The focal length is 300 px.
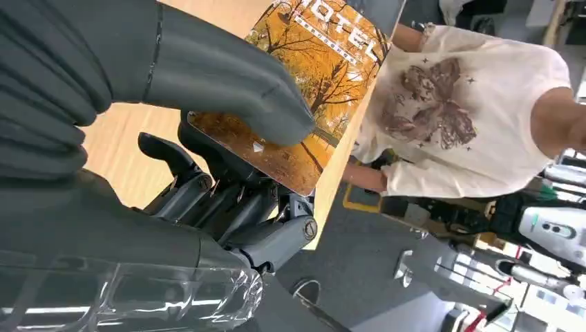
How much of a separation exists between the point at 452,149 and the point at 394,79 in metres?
0.275

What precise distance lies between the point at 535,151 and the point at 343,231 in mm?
1632

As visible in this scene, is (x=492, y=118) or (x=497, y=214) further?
(x=497, y=214)

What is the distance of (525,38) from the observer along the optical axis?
96.06 inches

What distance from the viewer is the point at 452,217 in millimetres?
1955

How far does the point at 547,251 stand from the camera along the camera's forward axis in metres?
1.580

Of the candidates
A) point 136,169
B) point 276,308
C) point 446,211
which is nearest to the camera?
point 136,169

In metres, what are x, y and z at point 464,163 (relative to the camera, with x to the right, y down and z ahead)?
(0.435, -0.013, 0.757)

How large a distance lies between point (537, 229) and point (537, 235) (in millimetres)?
34

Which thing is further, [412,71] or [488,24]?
[488,24]

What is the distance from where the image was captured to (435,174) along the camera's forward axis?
0.794 meters

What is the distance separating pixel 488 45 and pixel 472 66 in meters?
0.077

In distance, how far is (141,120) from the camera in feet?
0.999

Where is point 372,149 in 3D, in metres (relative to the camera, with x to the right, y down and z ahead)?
(0.264, -0.065, 0.996)

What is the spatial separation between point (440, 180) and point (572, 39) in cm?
265.4

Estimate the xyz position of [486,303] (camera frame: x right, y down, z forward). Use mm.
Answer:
(1809, 1270, 2777)

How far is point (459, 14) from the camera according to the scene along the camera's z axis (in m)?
2.644

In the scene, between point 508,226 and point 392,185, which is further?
point 508,226

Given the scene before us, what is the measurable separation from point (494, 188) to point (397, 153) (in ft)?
0.929

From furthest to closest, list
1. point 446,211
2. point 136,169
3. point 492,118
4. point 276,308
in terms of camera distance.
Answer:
1. point 446,211
2. point 276,308
3. point 492,118
4. point 136,169

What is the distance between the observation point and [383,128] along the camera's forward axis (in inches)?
35.61

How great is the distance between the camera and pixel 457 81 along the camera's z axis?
30.83 inches

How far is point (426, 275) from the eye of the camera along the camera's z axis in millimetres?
3193
